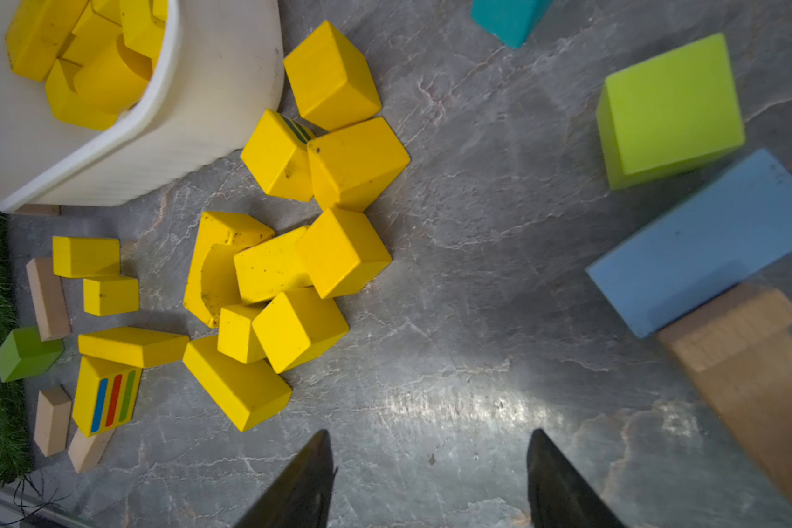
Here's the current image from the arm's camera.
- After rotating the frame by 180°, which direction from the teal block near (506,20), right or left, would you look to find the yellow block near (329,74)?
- Right.
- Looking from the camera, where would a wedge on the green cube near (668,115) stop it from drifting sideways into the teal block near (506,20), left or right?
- Left.
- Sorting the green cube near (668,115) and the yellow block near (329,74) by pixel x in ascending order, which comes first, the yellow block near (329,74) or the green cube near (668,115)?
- The yellow block.
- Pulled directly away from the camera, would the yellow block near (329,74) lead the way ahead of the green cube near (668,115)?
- Yes.
